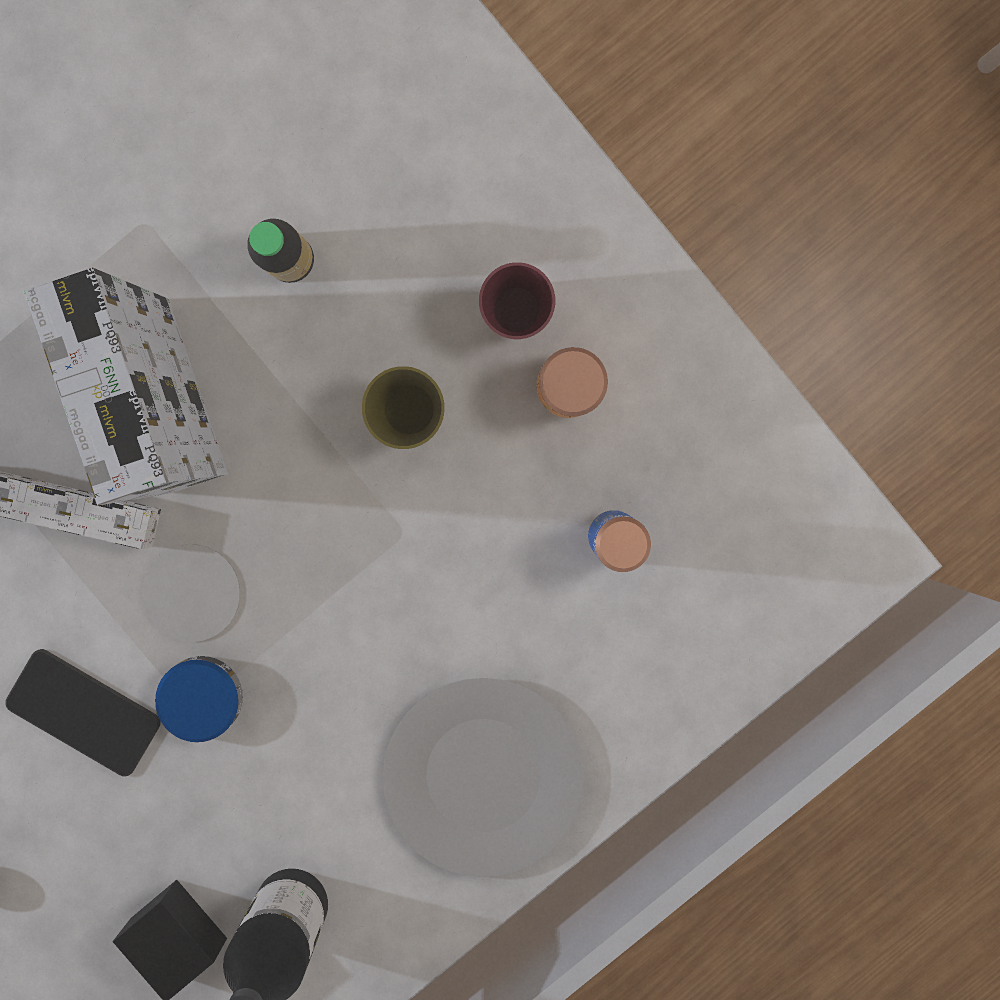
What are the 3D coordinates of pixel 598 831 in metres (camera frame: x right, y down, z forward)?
(0.103, 0.346, 1.594)

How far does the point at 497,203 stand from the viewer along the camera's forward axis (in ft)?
5.143

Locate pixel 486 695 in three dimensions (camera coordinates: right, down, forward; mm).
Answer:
(-14, 202, 1577)

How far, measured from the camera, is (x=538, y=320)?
5.053ft

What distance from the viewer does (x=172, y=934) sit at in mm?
1523

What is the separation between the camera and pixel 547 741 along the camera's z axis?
1.580 meters

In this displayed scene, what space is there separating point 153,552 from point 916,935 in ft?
5.086

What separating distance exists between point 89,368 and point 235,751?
0.488 meters

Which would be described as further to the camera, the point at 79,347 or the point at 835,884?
the point at 835,884

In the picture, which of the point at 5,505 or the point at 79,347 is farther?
the point at 5,505

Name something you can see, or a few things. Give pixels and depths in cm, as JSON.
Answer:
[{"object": "cup", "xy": [403, 407], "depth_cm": 157.3}]

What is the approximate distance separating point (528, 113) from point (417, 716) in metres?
0.630

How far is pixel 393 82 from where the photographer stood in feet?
5.128

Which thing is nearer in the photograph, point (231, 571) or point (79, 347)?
point (79, 347)

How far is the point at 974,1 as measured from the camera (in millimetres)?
2452

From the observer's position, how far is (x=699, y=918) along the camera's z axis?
99.02 inches

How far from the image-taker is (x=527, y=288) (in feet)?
5.110

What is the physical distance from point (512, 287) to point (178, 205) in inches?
13.93
